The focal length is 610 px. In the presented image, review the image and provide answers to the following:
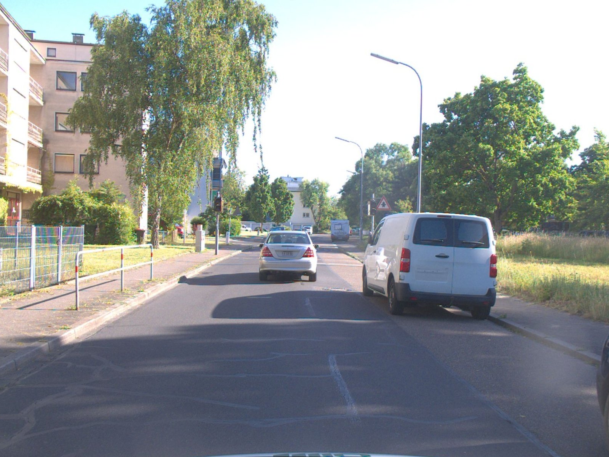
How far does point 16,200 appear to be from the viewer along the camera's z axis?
42.3 meters

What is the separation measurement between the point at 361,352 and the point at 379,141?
7170 cm

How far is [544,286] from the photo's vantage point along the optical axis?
46.5ft

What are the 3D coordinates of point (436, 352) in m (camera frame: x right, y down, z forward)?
(1.69, 1.52, 7.93)

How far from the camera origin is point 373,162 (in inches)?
2921

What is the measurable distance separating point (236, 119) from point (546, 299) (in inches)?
798

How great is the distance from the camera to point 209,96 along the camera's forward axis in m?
28.0

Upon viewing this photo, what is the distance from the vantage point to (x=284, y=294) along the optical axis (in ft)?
47.1

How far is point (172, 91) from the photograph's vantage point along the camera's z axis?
2715 centimetres

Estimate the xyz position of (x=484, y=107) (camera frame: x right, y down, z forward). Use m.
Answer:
(13.35, -8.57, 45.96)

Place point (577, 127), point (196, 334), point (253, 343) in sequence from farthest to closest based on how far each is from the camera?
1. point (577, 127)
2. point (196, 334)
3. point (253, 343)

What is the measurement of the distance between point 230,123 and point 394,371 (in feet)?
91.6

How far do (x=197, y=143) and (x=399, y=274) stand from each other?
1804cm

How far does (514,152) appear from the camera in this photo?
4528cm

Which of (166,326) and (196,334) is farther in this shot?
(166,326)

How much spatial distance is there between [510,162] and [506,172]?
1192 millimetres

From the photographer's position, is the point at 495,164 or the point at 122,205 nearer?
the point at 122,205

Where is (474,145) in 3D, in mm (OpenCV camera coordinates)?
(12138, -5647, 44307)

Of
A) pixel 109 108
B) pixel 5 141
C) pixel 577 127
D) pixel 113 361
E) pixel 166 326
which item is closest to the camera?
pixel 113 361

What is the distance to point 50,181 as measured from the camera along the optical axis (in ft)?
140

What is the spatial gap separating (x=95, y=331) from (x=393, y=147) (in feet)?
230

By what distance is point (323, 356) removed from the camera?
736cm

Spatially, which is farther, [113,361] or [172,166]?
[172,166]
